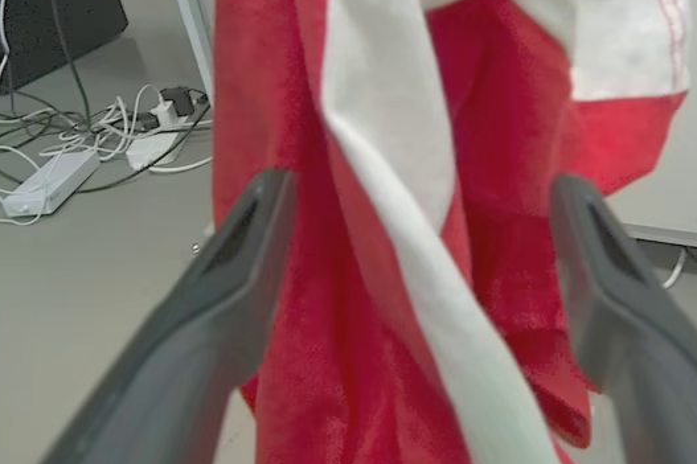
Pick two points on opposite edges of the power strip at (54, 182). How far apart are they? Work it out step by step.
Real span ≈ 20.6 cm
Edges: (13, 217), (93, 150)
Span in the image = √((93 - 13)² + (217 - 150)²) = 104 px
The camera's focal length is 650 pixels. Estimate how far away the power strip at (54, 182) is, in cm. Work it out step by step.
Depth = focal length × real span / span in the image = 650 × 20.6 / 104 = 128.8 cm
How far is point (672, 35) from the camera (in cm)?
15.2
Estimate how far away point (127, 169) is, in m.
1.278
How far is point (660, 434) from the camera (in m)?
0.066
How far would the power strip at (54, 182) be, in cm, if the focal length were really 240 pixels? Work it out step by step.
Depth = focal length × real span / span in the image = 240 × 20.6 / 104 = 47.5 cm
